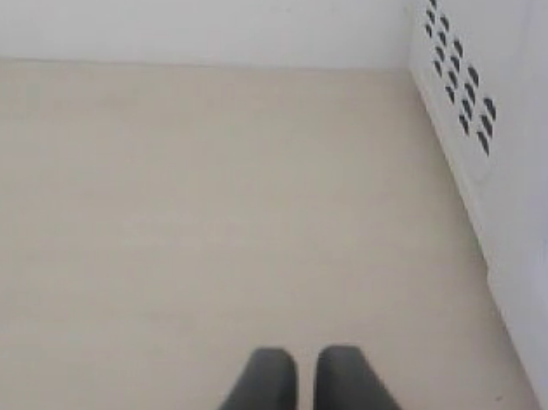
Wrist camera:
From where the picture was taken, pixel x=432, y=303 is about 43 centimeters away.
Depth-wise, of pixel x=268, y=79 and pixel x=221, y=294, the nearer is pixel x=221, y=294.
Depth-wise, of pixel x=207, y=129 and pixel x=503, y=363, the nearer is pixel x=503, y=363.
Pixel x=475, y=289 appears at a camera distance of 44 centimeters.
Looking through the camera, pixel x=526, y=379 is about 38 centimeters away.
